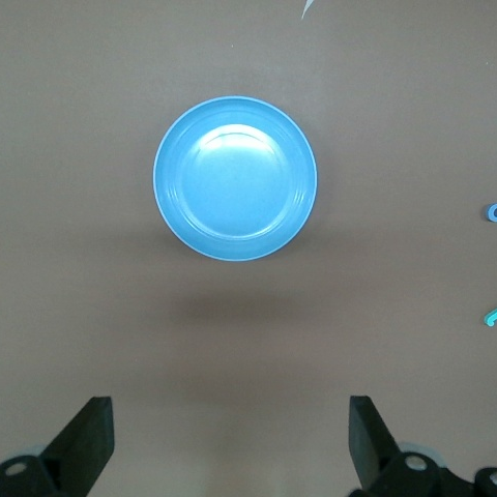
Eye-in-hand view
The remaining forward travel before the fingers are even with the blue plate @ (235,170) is 35.0 centimetres.
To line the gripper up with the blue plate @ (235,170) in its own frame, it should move 1.8 centimetres to the left and 13.5 centimetres up.
